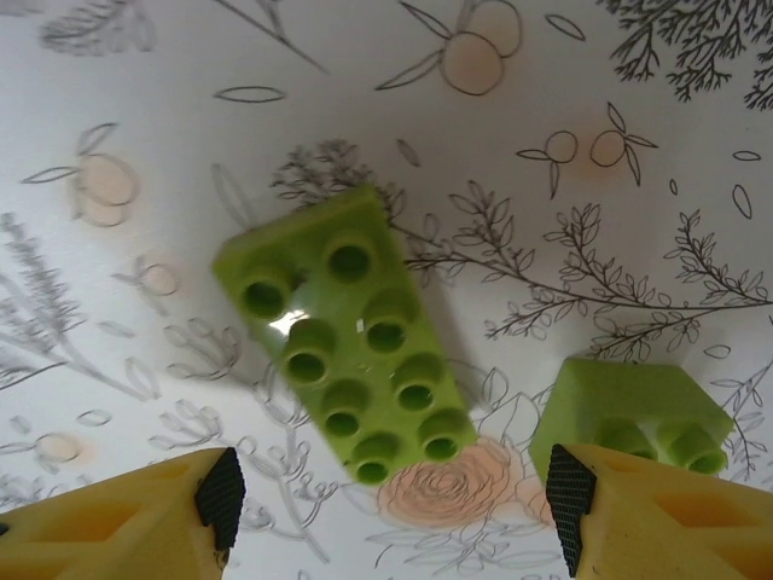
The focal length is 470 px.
[request] Judging from the image, how far is the small green brick seen at (634, 417) from the long green brick seen at (344, 351), in cm? Leave out the unit.
[reply] 6.1
[request] For my lab report, what is the width of the long green brick seen at (344, 351), in cm? Leave out the unit.
[reply] 3.0
